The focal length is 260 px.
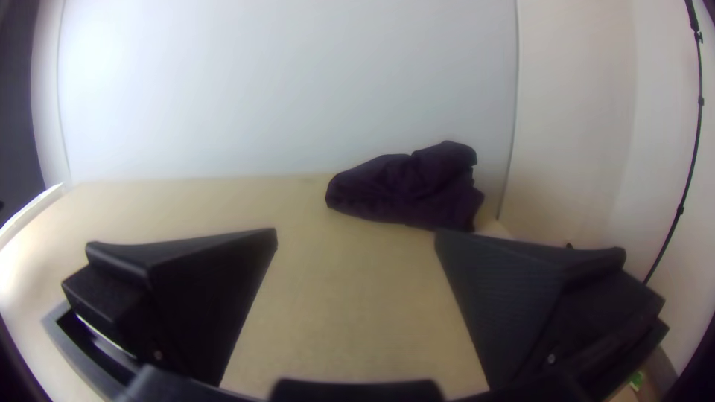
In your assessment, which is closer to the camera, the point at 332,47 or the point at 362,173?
the point at 362,173

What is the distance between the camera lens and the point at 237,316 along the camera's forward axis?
0.233 feet

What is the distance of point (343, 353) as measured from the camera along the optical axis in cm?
17.6

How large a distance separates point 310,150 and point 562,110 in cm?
73.0

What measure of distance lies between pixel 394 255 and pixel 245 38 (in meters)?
0.601

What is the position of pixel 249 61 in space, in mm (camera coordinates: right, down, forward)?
(-274, -278, 565)

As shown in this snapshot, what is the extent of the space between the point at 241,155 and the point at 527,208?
90.1 cm

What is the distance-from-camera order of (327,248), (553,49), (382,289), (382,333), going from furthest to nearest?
(553,49)
(327,248)
(382,289)
(382,333)

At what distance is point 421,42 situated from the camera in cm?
58.5

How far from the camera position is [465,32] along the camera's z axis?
0.580m

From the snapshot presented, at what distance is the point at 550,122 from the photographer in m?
0.587

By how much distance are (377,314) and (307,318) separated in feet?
0.219

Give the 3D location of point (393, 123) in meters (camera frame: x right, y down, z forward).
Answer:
(0.093, -0.125, 0.659)

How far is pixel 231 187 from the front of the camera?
0.499m

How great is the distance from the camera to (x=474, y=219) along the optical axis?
1.156ft

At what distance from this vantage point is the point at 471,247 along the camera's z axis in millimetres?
79

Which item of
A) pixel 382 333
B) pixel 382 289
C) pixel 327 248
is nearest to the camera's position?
pixel 382 333

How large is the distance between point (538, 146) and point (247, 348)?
0.838 metres

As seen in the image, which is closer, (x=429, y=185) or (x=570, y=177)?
(x=429, y=185)

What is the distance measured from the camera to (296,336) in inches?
7.49

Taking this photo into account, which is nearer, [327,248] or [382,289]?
[382,289]

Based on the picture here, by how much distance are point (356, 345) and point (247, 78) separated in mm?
621

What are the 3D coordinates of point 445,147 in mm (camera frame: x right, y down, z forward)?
(141, -38, 398)
